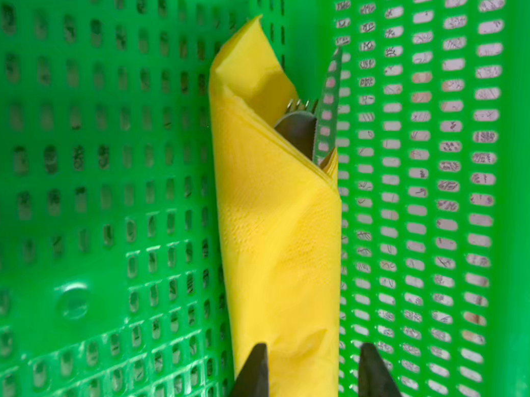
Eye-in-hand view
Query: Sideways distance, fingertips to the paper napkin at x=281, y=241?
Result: Best guess: 1.2 centimetres left.
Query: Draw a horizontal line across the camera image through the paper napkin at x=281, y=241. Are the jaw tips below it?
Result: Yes.
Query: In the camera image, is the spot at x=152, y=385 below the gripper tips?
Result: Yes.
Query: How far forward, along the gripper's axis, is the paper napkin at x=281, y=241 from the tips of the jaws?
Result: About 3.8 centimetres along the axis.
